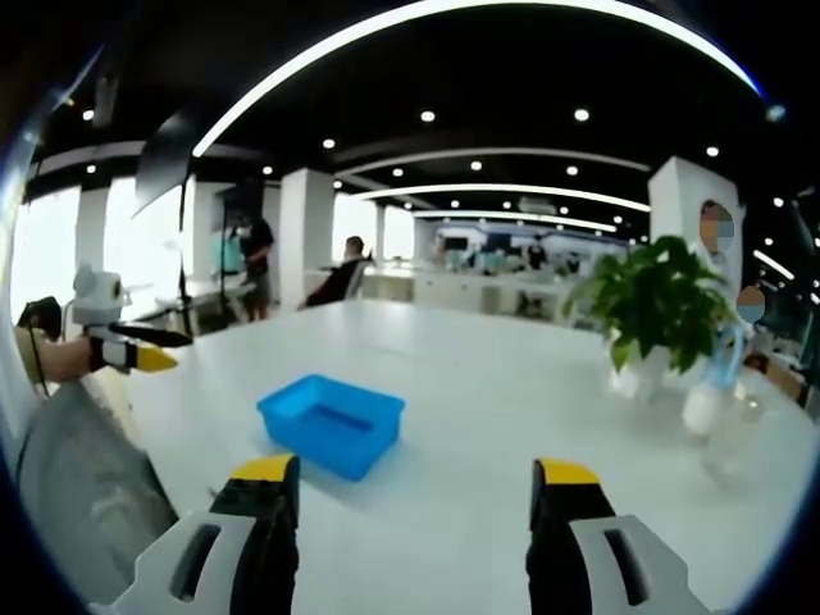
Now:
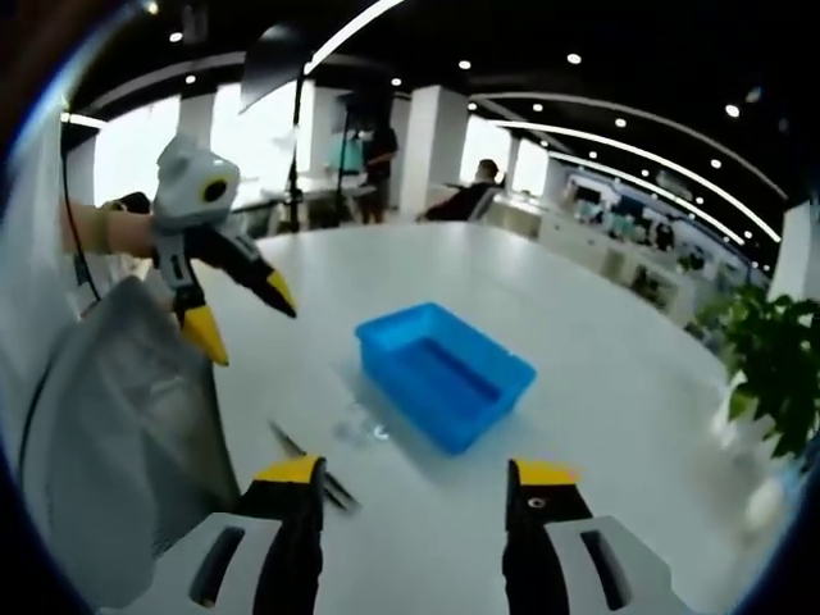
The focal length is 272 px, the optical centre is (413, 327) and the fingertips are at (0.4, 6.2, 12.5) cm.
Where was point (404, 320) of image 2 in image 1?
[294, 392]
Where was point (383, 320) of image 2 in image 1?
[278, 394]
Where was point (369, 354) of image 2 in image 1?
[271, 423]
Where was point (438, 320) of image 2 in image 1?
[322, 387]
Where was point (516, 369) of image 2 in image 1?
[388, 404]
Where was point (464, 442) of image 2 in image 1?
[362, 470]
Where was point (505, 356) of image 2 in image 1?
[378, 398]
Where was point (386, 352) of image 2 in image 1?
[285, 420]
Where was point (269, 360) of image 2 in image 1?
[192, 445]
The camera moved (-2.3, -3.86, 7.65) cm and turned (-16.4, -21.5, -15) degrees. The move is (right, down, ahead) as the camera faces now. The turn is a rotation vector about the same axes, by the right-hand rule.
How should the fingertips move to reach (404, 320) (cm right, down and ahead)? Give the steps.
Match in image 1: (294, 392)
Lens distortion: too large to triangulate
Estimated depth ≈ 33.5 cm
Right of the camera = (x - centre x) × depth / focal length = (404 - 413) × 33.5 / 272 = -1.1 cm
Down from the camera = (y - centre y) × depth / focal length = (320 - 327) × 33.5 / 272 = -0.9 cm
Offset = (right, down, depth) - fingertips = (-1.1, -0.9, 33.5) - (0.4, 6.2, 12.5) = (-1.5, -7.1, 21.0) cm
Between the fingers? no
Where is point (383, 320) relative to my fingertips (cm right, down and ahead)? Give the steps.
Match in image 1: (278, 394)
Lens distortion: too large to triangulate
Estimated depth ≈ 31.4 cm
Right of the camera = (x - centre x) × depth / focal length = (383 - 413) × 31.4 / 272 = -3.5 cm
Down from the camera = (y - centre y) × depth / focal length = (320 - 327) × 31.4 / 272 = -0.8 cm
Offset = (right, down, depth) - fingertips = (-3.5, -0.8, 31.4) - (0.4, 6.2, 12.5) = (-3.9, -7.0, 18.9) cm
Between the fingers? no
